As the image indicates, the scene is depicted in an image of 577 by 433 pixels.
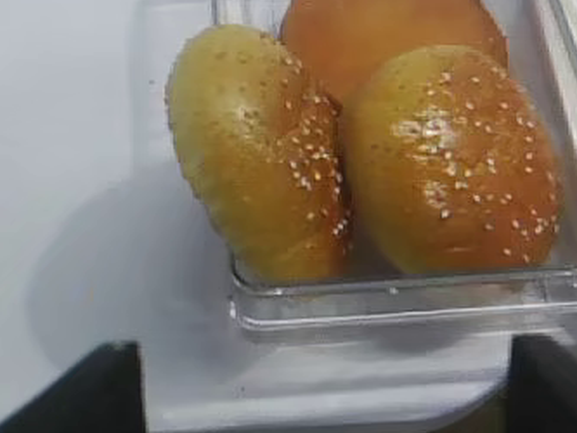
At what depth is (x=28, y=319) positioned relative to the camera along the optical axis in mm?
302

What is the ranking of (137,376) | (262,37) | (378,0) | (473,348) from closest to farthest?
(137,376) → (262,37) → (473,348) → (378,0)

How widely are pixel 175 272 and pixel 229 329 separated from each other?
0.031m

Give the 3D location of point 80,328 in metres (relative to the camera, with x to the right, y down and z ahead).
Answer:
(-0.073, 0.039, 0.301)

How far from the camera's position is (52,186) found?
333 millimetres

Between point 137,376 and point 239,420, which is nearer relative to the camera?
point 137,376

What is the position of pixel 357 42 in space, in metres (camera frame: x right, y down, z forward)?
(0.029, -0.071, 0.349)

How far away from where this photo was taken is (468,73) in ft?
0.947

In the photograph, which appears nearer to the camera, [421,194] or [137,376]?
[137,376]

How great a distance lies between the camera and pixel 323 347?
0.986ft

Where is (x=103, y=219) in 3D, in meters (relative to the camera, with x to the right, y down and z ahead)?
(-0.070, 0.001, 0.325)

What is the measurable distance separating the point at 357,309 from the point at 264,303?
2.9cm

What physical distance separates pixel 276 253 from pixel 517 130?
0.098 metres

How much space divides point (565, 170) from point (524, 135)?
0.152 ft

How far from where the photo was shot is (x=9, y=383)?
0.290 metres

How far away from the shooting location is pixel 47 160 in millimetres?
340

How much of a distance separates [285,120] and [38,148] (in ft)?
0.432

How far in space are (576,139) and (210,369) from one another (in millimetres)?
165

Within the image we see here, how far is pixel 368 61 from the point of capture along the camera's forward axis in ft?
1.129

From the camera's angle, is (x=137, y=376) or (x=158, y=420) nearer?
(x=137, y=376)

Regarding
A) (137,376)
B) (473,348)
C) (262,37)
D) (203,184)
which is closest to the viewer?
(137,376)

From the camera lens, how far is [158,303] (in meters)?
0.307

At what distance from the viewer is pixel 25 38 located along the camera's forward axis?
37.4cm
